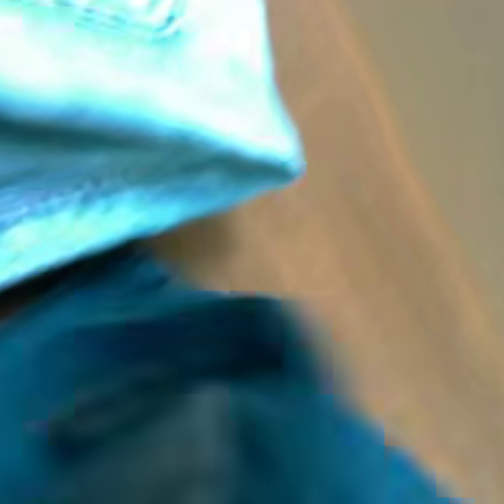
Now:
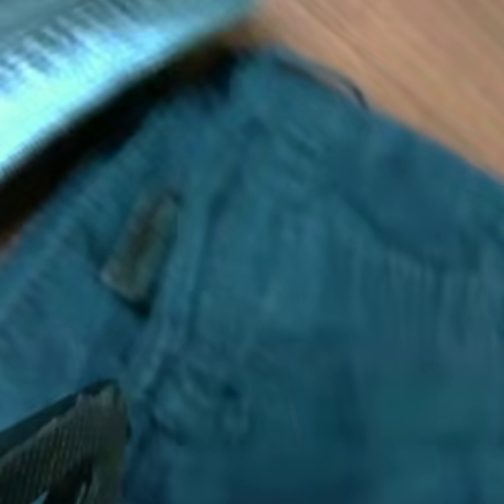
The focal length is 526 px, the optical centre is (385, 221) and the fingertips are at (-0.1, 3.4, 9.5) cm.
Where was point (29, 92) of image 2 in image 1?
[49, 229]
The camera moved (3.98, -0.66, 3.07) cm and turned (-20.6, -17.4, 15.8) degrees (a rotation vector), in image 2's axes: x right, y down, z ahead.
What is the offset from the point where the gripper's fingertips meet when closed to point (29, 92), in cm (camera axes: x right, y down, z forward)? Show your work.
Same point in image 1: (49, 229)
Lens distortion: small
Without the rotation = (49, 229) rotated by (20.6, 17.4, -15.8) degrees = (224, 110)
Shift in x = 224 - 29 = 195 px
Pixels from centre = 224 - 385 = -161 px
Depth = (focal length * move right - pixels from centre * move ahead) / shift = (526 * 3.98 - (-161) * 3.07) / 195 = (2093.48 - (-494.27)) / 195 = 2587.75 / 195 = 13.3 cm
Right of the camera ~ -9.2 cm
Down from the camera ~ -3.3 cm
From the fingertips = (right, down, depth) - fingertips = (-9.2, -3.3, 13.3) - (-0.1, 3.4, 9.5) = (-9.1, -6.7, 3.8) cm
If I closed now, would that point be between the fingertips? no
